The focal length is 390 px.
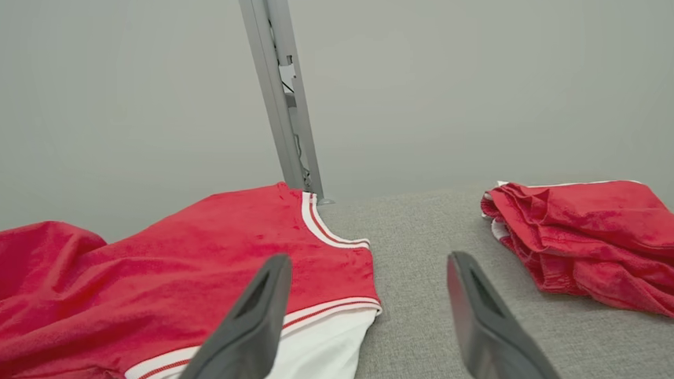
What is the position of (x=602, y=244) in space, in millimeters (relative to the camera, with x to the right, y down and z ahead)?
(160, 34, 224)

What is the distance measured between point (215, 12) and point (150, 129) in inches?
8.94

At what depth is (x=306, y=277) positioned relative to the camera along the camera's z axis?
0.285 meters

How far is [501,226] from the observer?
313mm

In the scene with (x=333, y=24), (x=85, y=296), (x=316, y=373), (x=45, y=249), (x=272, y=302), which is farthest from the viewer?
(x=333, y=24)

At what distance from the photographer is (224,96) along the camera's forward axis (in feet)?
2.183

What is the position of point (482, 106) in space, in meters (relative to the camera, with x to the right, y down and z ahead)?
(0.253, -0.143, 0.668)

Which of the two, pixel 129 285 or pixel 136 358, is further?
pixel 129 285

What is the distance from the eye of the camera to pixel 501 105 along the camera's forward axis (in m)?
0.665

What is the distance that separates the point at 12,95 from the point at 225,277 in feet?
2.124

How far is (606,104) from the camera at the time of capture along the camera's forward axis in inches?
25.81

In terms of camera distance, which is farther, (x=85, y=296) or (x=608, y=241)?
(x=85, y=296)

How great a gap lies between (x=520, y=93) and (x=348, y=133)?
0.305 metres

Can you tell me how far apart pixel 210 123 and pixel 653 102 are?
77.9 cm

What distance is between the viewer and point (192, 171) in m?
0.720

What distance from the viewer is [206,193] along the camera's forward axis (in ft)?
2.415

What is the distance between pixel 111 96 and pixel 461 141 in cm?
60.2

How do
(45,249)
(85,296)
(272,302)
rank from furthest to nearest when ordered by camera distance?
(45,249) → (85,296) → (272,302)

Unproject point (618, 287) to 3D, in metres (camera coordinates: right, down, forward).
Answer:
(0.167, 0.058, 0.219)

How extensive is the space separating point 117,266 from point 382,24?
0.508m

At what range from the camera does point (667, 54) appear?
0.615 meters

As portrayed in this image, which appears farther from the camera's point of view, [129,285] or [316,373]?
[129,285]

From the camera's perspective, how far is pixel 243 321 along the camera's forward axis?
0.266 feet
